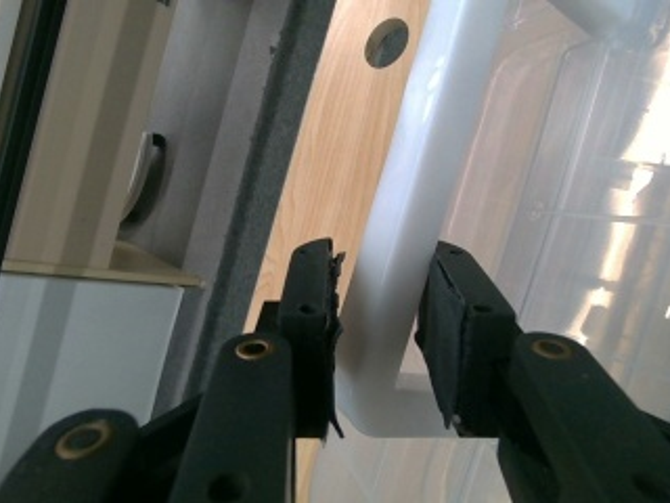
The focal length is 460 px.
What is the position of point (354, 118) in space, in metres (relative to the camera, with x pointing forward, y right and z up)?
(0.450, 0.019, 0.132)

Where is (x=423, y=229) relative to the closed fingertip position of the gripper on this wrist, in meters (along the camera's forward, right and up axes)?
(-0.017, 0.010, 0.012)

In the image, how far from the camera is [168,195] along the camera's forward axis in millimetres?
1760

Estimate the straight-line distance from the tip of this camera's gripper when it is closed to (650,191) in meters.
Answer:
0.183

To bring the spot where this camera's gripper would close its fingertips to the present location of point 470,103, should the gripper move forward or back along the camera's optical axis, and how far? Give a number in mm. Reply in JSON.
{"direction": "back", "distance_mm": 18}

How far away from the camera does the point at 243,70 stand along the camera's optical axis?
61.54 inches

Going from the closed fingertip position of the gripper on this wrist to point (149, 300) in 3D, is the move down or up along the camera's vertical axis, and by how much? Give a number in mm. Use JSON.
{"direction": "down", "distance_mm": 147}

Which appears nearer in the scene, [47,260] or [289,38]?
[47,260]

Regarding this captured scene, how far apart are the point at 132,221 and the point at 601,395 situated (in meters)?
2.061

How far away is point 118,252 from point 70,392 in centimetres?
53.4

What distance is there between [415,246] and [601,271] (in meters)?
0.180

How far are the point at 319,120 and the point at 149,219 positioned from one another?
1534 mm

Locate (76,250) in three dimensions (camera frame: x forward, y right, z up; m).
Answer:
(1.251, -0.719, 0.003)

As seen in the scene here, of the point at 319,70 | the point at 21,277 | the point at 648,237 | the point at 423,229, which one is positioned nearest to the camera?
the point at 423,229

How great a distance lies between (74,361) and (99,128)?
26.04 inches

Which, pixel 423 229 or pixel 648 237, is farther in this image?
pixel 648 237

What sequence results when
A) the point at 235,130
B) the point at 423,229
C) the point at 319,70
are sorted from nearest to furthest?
the point at 423,229 < the point at 319,70 < the point at 235,130

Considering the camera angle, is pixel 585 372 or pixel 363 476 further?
pixel 363 476

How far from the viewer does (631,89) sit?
0.226 metres

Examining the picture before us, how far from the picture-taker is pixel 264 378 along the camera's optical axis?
0.219 feet

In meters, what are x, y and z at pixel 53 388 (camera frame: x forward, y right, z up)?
(1.267, -0.795, -0.387)

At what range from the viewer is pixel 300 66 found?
1.386 m

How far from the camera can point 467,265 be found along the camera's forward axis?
0.305 ft

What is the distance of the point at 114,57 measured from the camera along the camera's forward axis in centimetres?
120.5

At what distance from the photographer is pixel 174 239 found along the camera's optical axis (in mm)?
1694

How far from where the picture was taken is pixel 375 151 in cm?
42.9

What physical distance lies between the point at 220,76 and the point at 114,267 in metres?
0.777
